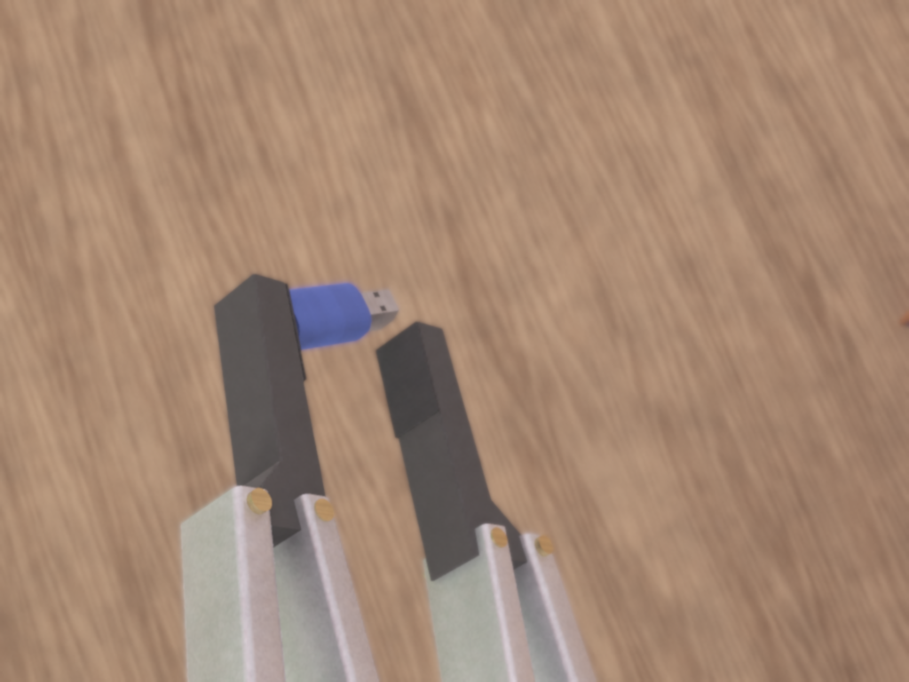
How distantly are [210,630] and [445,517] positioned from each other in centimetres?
7.1

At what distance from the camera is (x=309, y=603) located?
0.267 m

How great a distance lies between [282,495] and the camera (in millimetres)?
271

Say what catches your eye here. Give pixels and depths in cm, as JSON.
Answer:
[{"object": "plug", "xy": [340, 313], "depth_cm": 31.4}]

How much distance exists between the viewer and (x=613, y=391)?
1648 millimetres

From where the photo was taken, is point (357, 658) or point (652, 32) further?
point (652, 32)

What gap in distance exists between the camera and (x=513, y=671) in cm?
28.9

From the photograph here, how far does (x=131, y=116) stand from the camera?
5.756 feet

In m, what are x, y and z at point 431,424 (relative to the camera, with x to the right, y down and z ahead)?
(-0.005, 0.018, 0.319)

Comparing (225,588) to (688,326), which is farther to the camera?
(688,326)

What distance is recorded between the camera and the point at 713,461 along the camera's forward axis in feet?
5.322

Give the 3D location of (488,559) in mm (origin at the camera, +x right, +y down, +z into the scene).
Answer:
(7, 45, 302)

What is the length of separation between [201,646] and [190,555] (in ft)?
0.060

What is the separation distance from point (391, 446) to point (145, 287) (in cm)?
34.0

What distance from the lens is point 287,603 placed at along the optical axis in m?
0.271

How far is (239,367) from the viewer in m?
0.292

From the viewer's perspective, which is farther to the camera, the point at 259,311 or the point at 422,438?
the point at 422,438

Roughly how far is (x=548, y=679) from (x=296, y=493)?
73 millimetres
